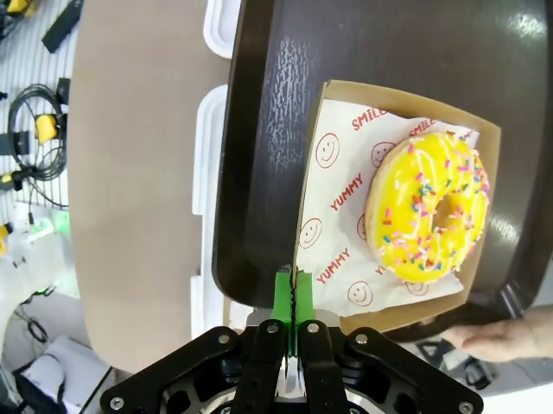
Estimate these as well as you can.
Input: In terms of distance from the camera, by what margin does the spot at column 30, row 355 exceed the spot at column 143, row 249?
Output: 1360 mm farther.
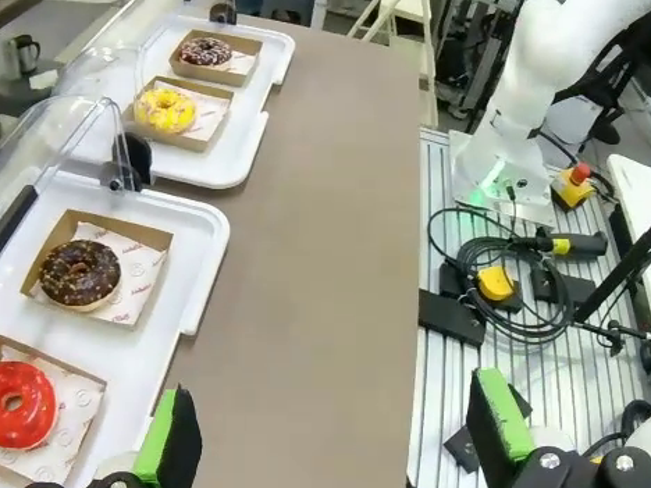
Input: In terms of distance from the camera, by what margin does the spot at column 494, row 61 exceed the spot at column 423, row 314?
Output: 1479 mm farther.
